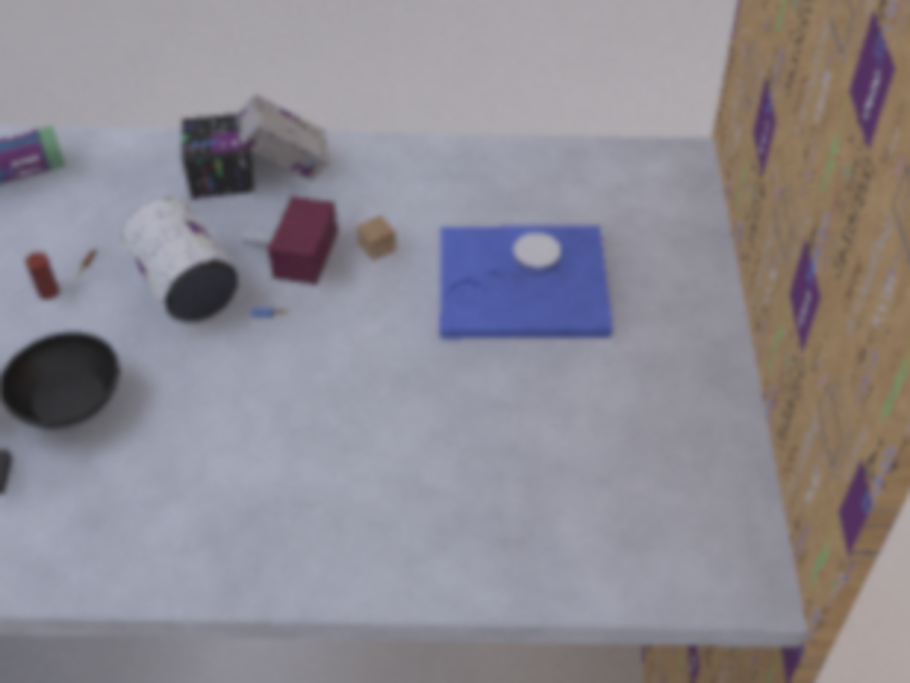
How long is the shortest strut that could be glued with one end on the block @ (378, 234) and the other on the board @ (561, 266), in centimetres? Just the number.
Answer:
4.4
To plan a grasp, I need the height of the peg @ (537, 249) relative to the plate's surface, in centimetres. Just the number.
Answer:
1.4
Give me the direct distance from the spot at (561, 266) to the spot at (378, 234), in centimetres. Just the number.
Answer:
18.4
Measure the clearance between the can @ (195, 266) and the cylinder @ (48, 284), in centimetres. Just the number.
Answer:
6.8
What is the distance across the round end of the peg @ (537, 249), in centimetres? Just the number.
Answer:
4.5
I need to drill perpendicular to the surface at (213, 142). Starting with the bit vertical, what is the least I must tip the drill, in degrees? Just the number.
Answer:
1
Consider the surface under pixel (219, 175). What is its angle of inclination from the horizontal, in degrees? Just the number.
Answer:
90
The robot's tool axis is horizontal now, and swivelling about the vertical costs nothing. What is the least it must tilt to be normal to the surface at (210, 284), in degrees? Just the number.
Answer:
1
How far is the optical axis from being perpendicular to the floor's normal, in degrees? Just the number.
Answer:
50
